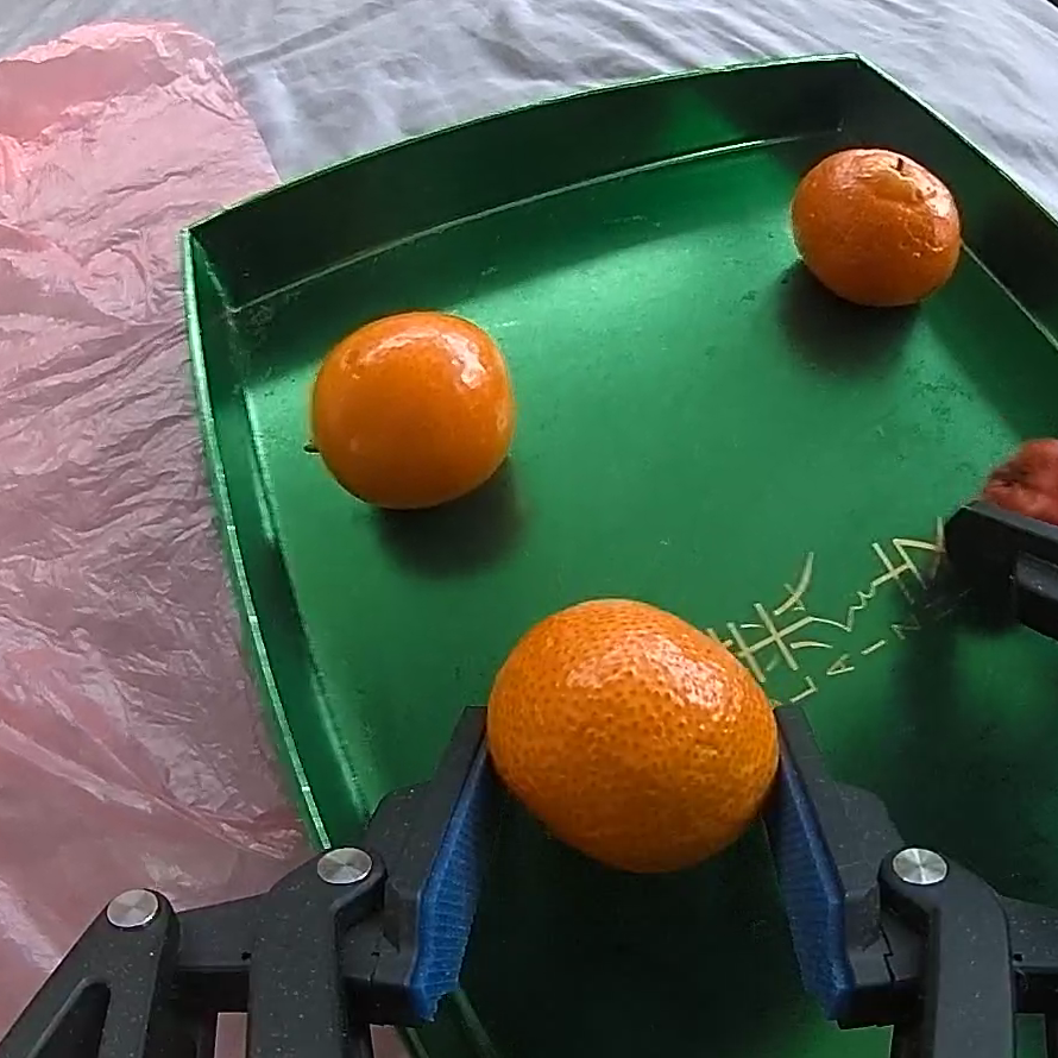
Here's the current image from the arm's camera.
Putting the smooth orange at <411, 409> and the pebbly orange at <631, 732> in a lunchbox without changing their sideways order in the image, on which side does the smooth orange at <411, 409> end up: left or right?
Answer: left
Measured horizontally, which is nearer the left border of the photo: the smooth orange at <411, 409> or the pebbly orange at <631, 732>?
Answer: the smooth orange
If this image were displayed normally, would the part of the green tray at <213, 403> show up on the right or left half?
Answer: left
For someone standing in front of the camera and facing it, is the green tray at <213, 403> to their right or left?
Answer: right
